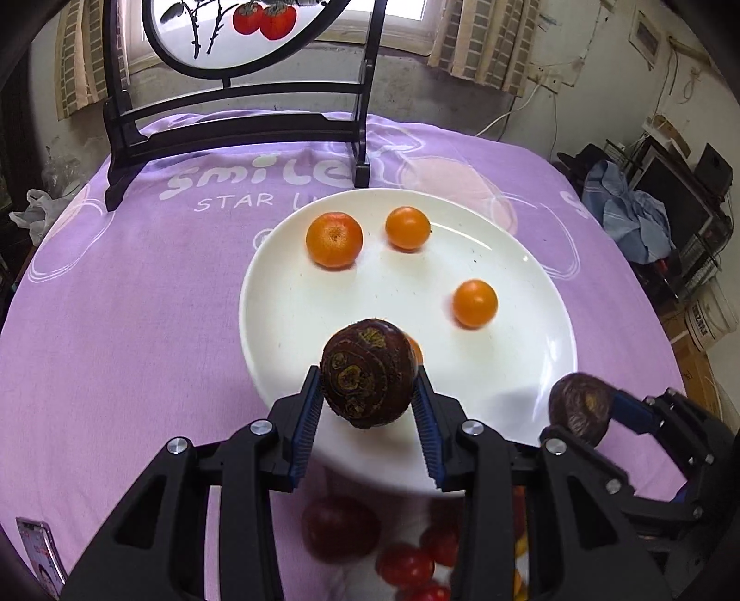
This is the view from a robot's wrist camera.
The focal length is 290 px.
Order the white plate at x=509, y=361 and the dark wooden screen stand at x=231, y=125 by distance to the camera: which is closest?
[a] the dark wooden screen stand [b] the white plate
b
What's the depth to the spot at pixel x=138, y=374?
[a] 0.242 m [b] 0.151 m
b
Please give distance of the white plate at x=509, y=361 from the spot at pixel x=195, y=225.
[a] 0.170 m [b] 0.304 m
b
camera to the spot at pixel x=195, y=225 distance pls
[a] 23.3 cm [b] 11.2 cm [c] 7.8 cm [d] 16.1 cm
a
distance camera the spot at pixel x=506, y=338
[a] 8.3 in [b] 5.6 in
a
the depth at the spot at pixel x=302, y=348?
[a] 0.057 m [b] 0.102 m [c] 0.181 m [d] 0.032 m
c
